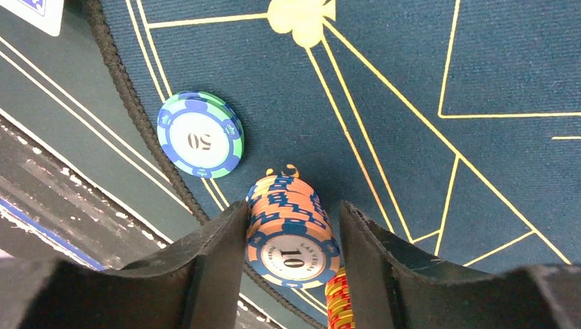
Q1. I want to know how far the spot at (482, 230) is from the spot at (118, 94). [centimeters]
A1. 19.1cm

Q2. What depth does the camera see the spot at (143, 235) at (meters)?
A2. 0.201m

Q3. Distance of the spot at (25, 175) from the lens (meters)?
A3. 0.189m

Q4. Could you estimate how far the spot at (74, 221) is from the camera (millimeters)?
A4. 204mm

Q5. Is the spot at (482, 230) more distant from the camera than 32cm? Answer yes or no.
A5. no

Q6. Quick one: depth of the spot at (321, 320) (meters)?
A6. 0.215m

